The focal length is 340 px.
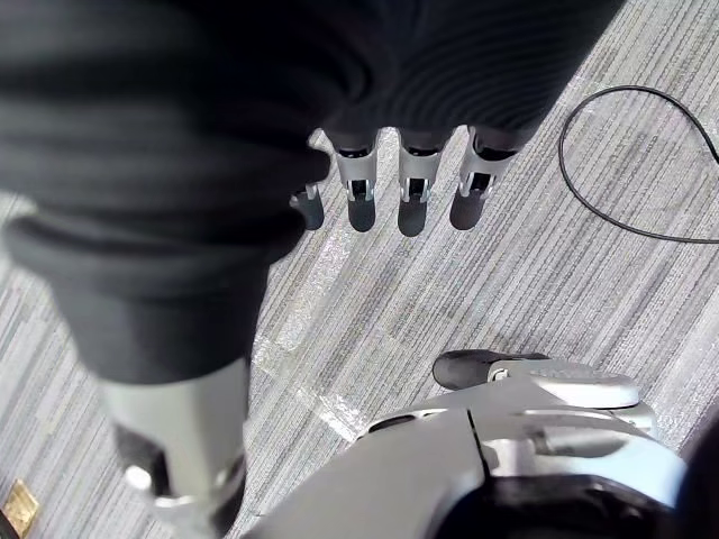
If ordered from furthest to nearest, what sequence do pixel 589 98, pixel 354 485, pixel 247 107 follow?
pixel 589 98 > pixel 354 485 > pixel 247 107

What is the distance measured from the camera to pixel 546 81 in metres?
0.08

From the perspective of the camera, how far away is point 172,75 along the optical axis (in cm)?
4.4

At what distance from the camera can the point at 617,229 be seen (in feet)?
1.67

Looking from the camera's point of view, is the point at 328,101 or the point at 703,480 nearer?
the point at 328,101

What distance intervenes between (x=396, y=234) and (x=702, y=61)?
20.66 inches

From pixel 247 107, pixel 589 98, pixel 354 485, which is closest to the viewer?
pixel 247 107

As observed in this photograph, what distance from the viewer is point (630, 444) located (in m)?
0.15

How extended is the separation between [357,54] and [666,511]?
0.19 metres

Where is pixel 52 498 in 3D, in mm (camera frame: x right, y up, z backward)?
(-693, -499, -773)

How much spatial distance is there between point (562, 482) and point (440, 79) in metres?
0.15

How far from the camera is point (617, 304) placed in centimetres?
50.4

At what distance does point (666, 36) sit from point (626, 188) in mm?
250

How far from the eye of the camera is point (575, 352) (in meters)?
0.51

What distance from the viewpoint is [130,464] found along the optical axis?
7.2 cm

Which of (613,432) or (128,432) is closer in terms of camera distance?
(128,432)

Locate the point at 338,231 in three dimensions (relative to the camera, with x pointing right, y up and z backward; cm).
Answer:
(-2.2, 9.6, -63.5)

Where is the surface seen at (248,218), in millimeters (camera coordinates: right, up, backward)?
(-18, 12, -61)

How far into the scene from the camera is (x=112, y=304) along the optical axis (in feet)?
0.19

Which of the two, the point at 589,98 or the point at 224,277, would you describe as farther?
the point at 589,98

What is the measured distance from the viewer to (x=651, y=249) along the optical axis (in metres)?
0.50

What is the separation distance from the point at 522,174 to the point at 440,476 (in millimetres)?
548

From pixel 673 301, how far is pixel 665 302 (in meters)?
0.01
